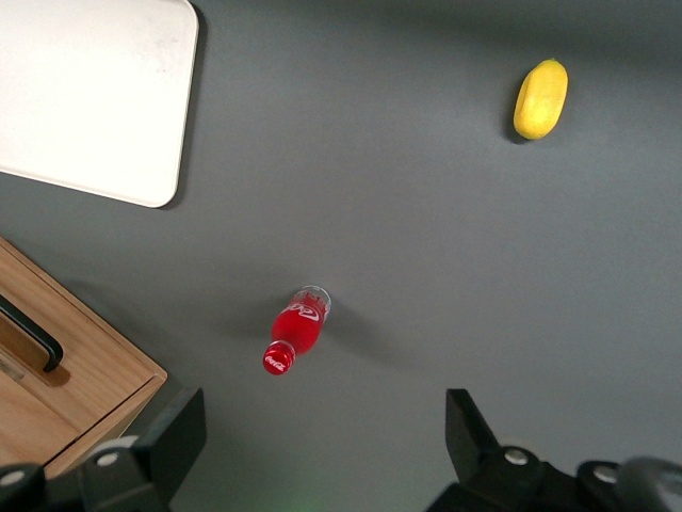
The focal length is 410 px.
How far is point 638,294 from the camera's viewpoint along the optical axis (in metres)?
0.54

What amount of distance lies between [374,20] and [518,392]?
1.734 ft

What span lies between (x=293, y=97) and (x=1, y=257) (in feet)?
1.52

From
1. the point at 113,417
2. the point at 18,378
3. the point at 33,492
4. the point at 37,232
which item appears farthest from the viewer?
the point at 37,232

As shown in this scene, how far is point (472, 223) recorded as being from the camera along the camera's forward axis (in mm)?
537

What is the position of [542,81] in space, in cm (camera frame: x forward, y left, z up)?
(46.1, -22.3, 19.8)

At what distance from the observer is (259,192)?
552 millimetres

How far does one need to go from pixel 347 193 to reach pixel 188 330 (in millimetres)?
307

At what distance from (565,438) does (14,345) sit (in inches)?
28.63

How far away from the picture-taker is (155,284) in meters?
0.59

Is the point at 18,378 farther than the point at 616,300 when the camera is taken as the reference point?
No

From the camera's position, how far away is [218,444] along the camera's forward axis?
632 millimetres

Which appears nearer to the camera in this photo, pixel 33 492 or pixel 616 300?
pixel 33 492

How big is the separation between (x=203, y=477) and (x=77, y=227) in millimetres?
427

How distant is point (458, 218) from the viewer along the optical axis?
537 millimetres

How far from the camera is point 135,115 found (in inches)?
21.41

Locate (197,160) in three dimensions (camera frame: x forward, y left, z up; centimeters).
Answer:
(55.0, 19.9, 12.9)

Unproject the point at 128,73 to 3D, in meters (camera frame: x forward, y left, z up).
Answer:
(0.534, 0.286, 0.241)

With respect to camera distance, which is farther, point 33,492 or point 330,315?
point 330,315

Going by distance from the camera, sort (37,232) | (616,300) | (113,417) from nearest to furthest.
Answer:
1. (113,417)
2. (616,300)
3. (37,232)

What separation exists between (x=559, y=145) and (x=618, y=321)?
249 millimetres

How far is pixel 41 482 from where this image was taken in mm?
97

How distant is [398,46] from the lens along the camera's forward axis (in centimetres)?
50.4
